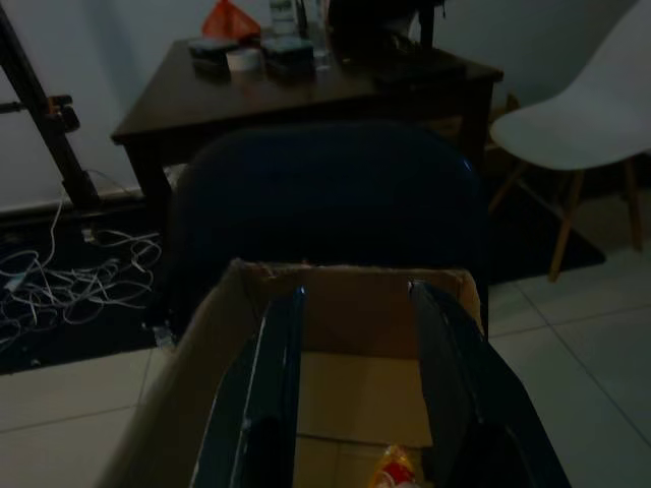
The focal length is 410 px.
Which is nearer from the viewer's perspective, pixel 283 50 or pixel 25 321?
pixel 283 50

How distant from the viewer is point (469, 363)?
7.5cm

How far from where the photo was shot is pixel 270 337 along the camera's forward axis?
83 millimetres

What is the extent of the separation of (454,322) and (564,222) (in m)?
1.277

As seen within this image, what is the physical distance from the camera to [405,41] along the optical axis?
986mm

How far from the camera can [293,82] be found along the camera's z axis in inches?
31.99

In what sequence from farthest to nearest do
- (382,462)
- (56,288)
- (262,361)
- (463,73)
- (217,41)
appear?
(56,288) > (217,41) > (463,73) > (382,462) > (262,361)

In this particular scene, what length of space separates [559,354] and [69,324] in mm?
1357

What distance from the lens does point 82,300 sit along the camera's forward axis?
4.312 feet

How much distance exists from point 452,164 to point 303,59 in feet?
1.850

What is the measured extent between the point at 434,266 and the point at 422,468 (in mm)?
224

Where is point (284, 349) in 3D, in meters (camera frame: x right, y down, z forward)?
(-0.008, 0.021, 0.080)

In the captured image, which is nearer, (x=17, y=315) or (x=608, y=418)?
(x=608, y=418)

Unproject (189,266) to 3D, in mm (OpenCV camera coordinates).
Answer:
(-176, 37, 540)

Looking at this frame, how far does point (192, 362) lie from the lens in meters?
0.432

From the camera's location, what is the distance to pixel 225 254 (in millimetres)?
533

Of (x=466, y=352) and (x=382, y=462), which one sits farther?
(x=382, y=462)

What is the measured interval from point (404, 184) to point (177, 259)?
0.989ft

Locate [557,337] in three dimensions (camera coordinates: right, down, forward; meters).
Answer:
(0.593, 0.252, 1.059)

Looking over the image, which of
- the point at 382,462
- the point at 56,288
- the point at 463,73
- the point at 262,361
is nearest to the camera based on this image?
the point at 262,361

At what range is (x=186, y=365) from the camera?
1.383 ft

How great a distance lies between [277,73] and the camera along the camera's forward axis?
0.885m

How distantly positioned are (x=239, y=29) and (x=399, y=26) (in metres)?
0.462
